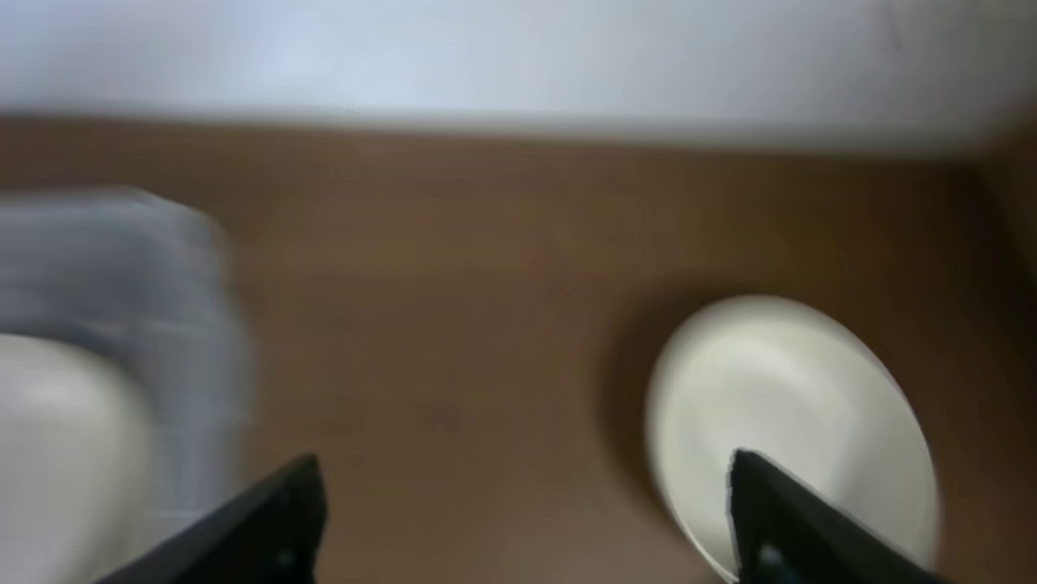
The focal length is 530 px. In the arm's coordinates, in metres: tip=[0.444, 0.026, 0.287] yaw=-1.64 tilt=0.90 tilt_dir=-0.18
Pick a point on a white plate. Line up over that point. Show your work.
White plate: at (794, 429)
Going straight down, the gripper lands at: (454, 532)
Offset right in the picture ≈ 0.271 m
Offset up in the picture ≈ 0.079 m
Picture right, in the arm's axes = (cos(yaw), sin(yaw)) = (cos(-1.64), sin(-1.64)) = (-0.069, -0.998)
Picture up, in the arm's axes = (-sin(yaw), cos(yaw)) = (0.998, -0.069)
Move = offset right × picture right + offset up × picture up = 0.271 × (-0.069, -0.998) + 0.079 × (0.998, -0.069) = (0.060, -0.276) m
Goal = tip + move = (0.444, 0.026) + (0.060, -0.276) = (0.504, -0.250) m
Length of the move = √(0.060² + (-0.276)²) = 0.282 m
Already lined up (within 0.02 m)? 0.282 ≥ 0.02, so no
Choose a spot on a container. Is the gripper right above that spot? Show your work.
Container: at (132, 292)
Going straight down, the gripper lands at: (454, 532)
Offset right in the picture ≈ -0.258 m
Offset up in the picture ≈ 0.165 m
Picture right, in the arm's axes = (cos(yaw), sin(yaw)) = (cos(-1.64), sin(-1.64)) = (-0.069, -0.998)
Picture up, in the arm's axes = (-sin(yaw), cos(yaw)) = (0.998, -0.069)
Move = offset right × picture right + offset up × picture up = -0.258 × (-0.069, -0.998) + 0.165 × (0.998, -0.069) = (0.182, 0.246) m
Goal = tip + move = (0.444, 0.026) + (0.182, 0.246) = (0.626, 0.272) m
Length of the move = √(0.182² + 0.246²) = 0.306 m
Lined up (within 0.02 m)? 0.306 ≥ 0.02, so no
